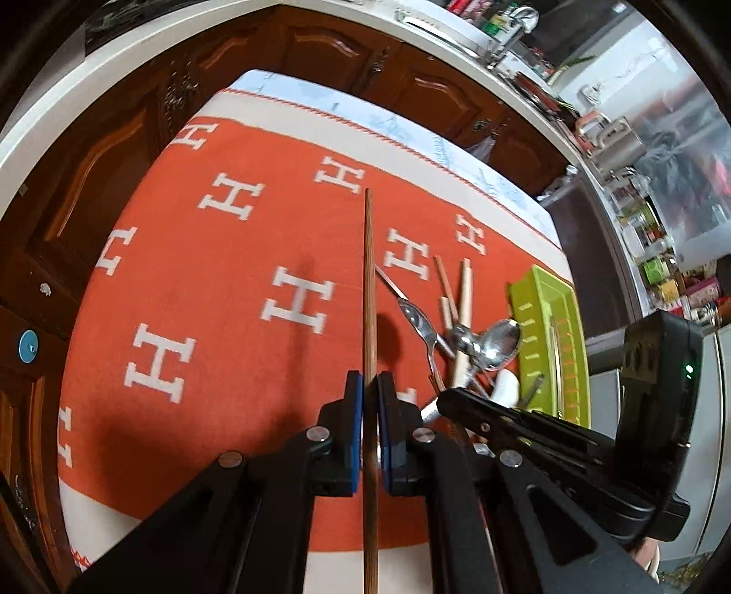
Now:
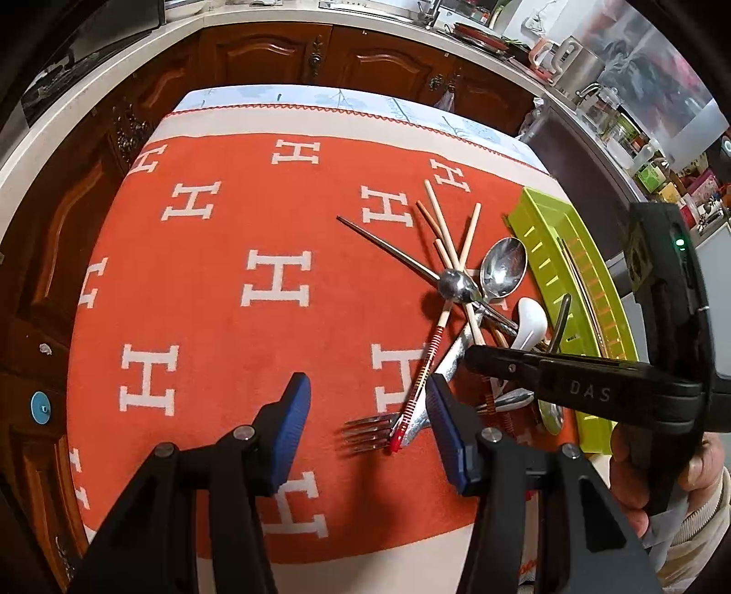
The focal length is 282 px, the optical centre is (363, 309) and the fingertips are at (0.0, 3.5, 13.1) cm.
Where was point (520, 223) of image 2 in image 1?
[519, 295]
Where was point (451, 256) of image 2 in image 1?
[452, 316]
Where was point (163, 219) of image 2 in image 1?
[200, 206]
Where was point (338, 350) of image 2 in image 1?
[339, 382]
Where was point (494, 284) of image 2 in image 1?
[484, 358]
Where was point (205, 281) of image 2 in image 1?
[231, 285]
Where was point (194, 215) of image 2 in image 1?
[231, 213]
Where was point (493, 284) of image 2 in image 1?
[483, 358]
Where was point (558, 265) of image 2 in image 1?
[542, 344]
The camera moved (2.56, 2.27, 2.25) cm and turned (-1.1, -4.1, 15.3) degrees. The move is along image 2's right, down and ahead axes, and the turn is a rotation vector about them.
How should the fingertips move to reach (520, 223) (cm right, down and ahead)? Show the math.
In image 1: (519, 295)
Lens distortion: too large to triangulate
Depth ~ 27.3 cm
Right of the camera ~ 17.7 cm
Down from the camera ~ -9.8 cm
Offset = (right, down, depth) - fingertips = (17.7, -9.8, 27.3) - (0.0, 3.5, 13.1) = (17.7, -13.3, 14.2) cm
Would the fingertips close on that exact spot? no
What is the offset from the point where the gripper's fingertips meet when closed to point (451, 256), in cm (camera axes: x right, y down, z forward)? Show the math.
In image 1: (452, 316)
Lens distortion: too large to triangulate
Depth ~ 22.7 cm
Right of the camera ~ 7.4 cm
Down from the camera ~ -4.5 cm
Offset = (right, down, depth) - fingertips = (7.4, -4.5, 22.7) - (0.0, 3.5, 13.1) = (7.4, -8.0, 9.6) cm
Would the fingertips close on that exact spot? no
